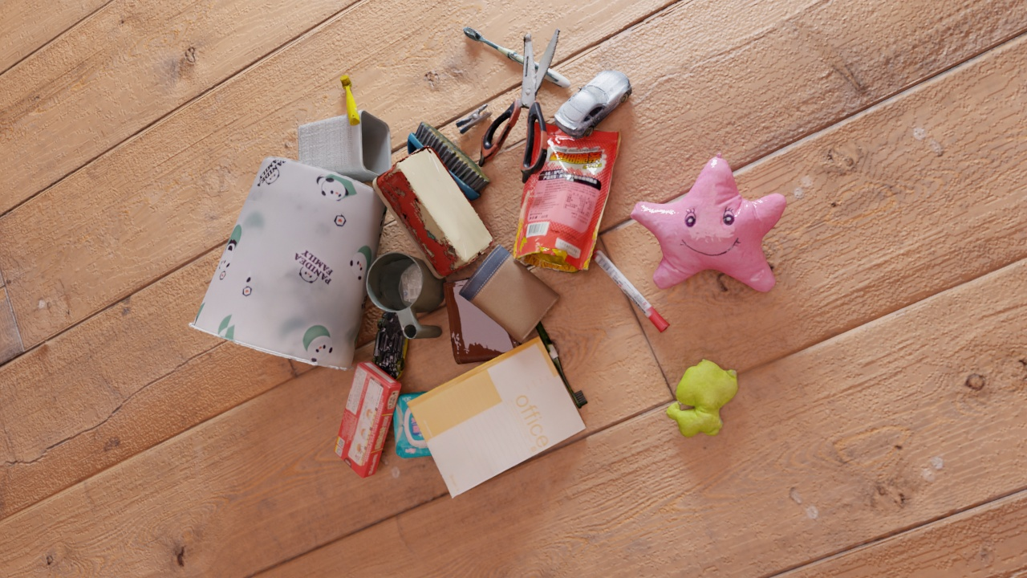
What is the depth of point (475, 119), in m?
1.070
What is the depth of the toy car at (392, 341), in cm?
108.8
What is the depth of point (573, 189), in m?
0.980
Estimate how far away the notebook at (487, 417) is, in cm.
101.2
